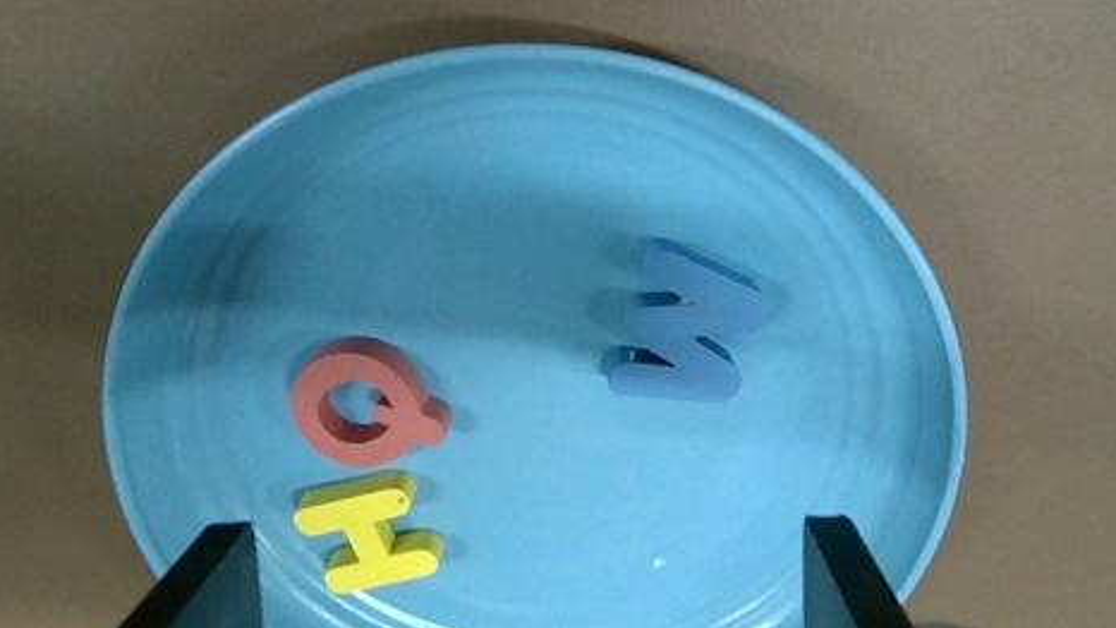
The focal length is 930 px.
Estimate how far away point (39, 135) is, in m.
0.21
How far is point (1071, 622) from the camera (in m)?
0.26
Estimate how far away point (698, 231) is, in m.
0.22
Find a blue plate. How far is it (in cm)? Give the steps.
Location: (453, 207)
Endpoints: (106, 403), (963, 403)
Size in the image = 963 − 106 = 857 px
Physical size ≈ 19.3 cm
Distance from the camera = focal length × physical size / size in the image = 930 × 19.3 / 857 = 20.9 cm
